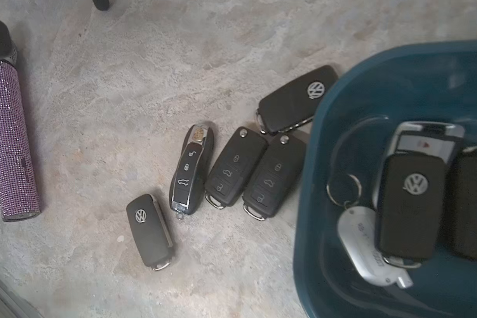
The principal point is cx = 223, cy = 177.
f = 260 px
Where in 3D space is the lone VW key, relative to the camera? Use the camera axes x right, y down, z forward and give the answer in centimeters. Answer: [-6.5, 3.8, 25.4]
